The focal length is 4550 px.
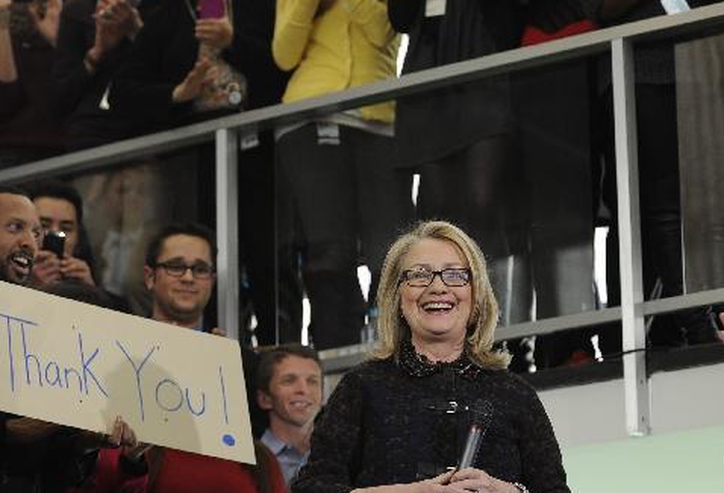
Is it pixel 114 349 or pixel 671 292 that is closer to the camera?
pixel 114 349

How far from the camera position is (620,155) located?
45.5 ft

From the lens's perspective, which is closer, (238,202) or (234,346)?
(234,346)

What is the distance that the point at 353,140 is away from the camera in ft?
48.1

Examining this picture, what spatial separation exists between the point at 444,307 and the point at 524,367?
5.10 metres

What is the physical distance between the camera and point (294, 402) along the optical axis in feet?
40.5

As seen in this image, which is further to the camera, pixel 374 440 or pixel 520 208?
pixel 520 208

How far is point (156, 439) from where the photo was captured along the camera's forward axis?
1091 cm

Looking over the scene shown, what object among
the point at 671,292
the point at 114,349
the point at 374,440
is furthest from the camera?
the point at 671,292

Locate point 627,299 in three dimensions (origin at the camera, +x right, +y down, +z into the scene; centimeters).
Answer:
(81, 16, 1378)

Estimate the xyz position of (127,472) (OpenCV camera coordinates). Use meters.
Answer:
(-0.58, 0.55, 11.17)

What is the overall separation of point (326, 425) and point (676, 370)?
193 inches

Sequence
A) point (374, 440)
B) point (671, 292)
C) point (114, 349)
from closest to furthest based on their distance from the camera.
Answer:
point (374, 440) → point (114, 349) → point (671, 292)

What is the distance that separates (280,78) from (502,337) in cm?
185

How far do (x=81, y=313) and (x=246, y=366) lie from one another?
6.04ft

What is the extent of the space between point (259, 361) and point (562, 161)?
1.69 metres

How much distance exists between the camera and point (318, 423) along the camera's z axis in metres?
8.97

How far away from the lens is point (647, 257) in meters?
13.7

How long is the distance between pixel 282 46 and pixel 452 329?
6.03 meters

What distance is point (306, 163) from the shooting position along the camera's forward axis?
588 inches

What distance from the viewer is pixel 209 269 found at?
13.0m

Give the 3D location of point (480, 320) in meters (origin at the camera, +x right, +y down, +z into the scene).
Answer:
(0.24, 0.15, 9.16)

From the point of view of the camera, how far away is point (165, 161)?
15.7 meters
